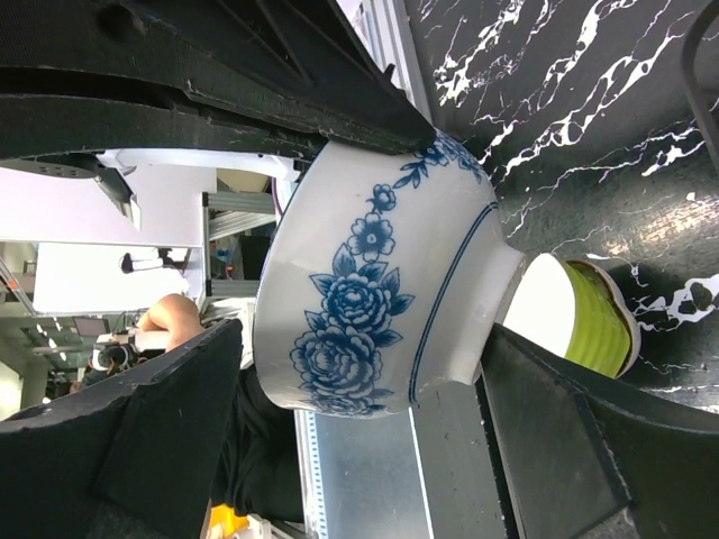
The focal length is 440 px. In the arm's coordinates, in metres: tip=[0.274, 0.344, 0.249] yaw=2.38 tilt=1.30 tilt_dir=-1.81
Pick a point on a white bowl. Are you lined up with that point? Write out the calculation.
White bowl: pixel (390, 266)
Spot straight below the gripper: (706, 326)
Offset right in the image ~ 0.037 m (measured in the arm's xy plane; from this camera angle, the point appears left of the landing spot)
Offset up in the image ~ 0.018 m
Image right, in the arm's axes = (cos(yaw), sin(yaw)) = (cos(2.38), sin(2.38)) = (-0.724, 0.690)
Image up, in the arm's axes = (-sin(yaw), cos(yaw)) = (-0.690, -0.724)
Move = offset right * image right + offset up * image up = 0.037 * (-0.724, 0.690) + 0.018 * (-0.690, -0.724) = (-0.039, 0.012) m
Target = tip + move = (0.274, 0.344) + (-0.039, 0.012) = (0.235, 0.356) m
Length of the move = sqrt((-0.039)**2 + 0.012**2) = 0.041 m
Lined up (within 0.02 m)? 0.041 >= 0.02, so no
